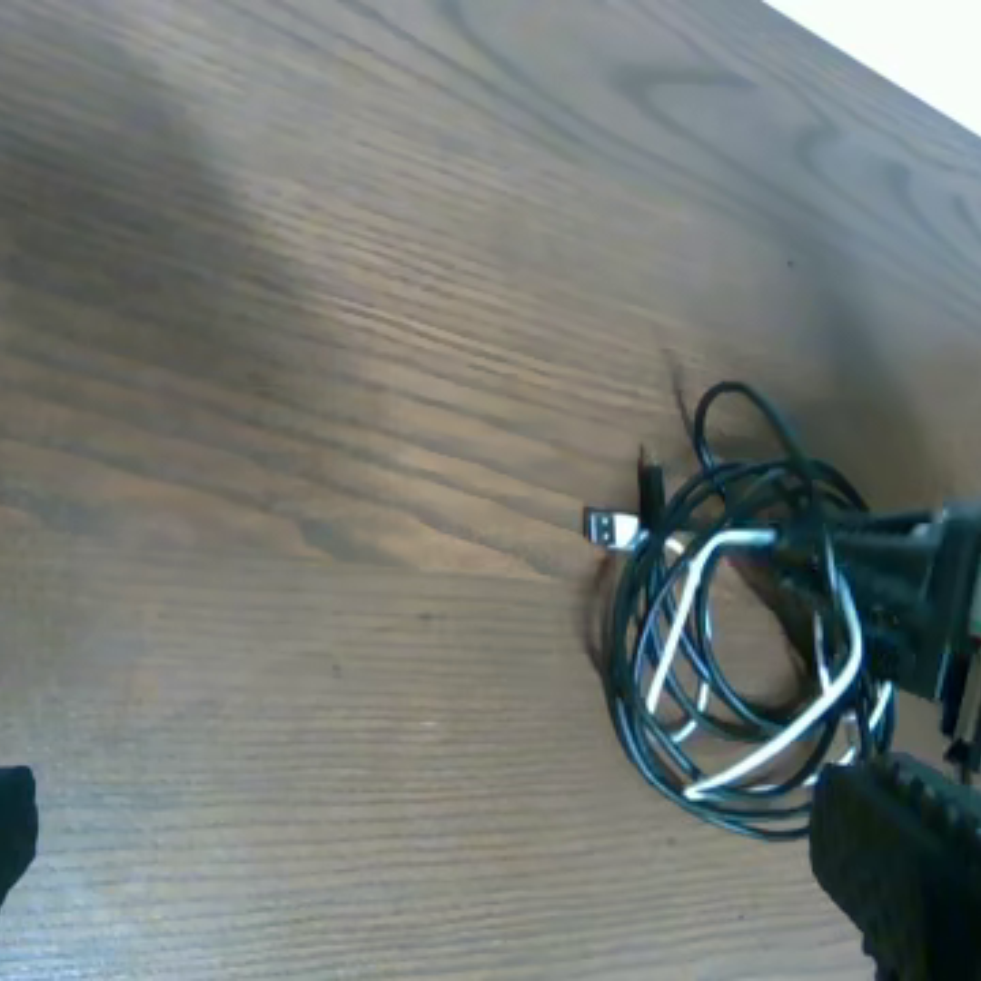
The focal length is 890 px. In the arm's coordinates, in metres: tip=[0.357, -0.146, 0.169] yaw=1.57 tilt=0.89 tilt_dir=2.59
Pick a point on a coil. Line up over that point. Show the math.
Coil: pixel (748, 655)
Spot straight below the gripper: (68, 762)
Gap right in the picture ≈ 0.278 m
Gap up in the picture ≈ 0.043 m
Picture right, in the arm's axes = (cos(yaw), sin(yaw)) = (cos(1.57), sin(1.57)) = (0.001, 1.000)
Picture up, in the arm's axes = (-sin(yaw), cos(yaw)) = (-1.000, 0.001)
Move = gap right * picture right + gap up * picture up = 0.278 * (0.001, 1.000) + 0.043 * (-1.000, 0.001) = (-0.043, 0.278) m
New position = tip + move = (0.357, -0.146) + (-0.043, 0.278) = (0.314, 0.132) m
Length of the move = sqrt((-0.043)^2 + 0.278^2) = 0.281 m
Lined up before the move (within 0.02 m)? 0.281 >= 0.02, so no
